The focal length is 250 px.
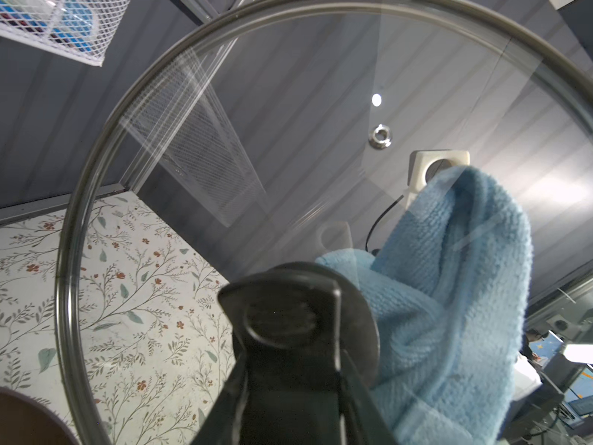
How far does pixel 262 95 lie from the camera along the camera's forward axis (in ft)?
1.94

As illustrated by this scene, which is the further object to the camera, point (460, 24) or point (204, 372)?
point (204, 372)

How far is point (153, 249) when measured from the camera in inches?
23.46

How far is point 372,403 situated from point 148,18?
1.811ft

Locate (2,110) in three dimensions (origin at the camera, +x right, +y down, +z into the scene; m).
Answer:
(-0.389, -0.138, 0.321)

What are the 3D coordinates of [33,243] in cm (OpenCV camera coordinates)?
(-44.5, 3.3, 41.2)

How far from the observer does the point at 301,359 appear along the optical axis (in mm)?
76

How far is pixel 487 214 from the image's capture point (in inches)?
4.23

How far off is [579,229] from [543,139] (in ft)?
0.79

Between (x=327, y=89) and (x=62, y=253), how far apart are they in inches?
22.32

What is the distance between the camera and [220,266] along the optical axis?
0.76 m

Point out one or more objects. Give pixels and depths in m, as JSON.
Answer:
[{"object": "pot lid", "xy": [320, 116], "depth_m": 0.602}]

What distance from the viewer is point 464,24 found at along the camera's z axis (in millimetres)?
116

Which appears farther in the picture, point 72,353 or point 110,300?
point 110,300

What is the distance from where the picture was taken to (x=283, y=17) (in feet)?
0.44

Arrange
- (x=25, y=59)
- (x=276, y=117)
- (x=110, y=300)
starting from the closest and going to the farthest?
(x=25, y=59)
(x=110, y=300)
(x=276, y=117)

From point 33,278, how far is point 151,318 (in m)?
0.19

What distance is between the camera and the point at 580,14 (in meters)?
0.48
